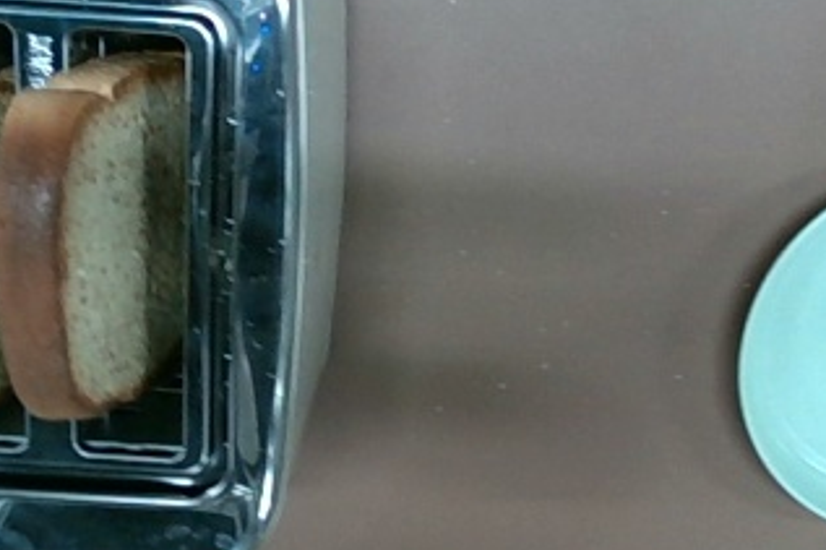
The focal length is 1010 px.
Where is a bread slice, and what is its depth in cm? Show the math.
Pixel: (92, 152)
Opposite edges: (88, 63), (88, 415)
Apparent size = 415 - 63 = 352 px
Physical size ≈ 10.3 cm
Depth = focal length · physical size / apparent size = 1010 · 10.3 / 352 = 29.6 cm
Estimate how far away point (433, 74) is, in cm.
48.2
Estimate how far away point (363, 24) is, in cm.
47.5
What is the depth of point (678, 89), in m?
0.487
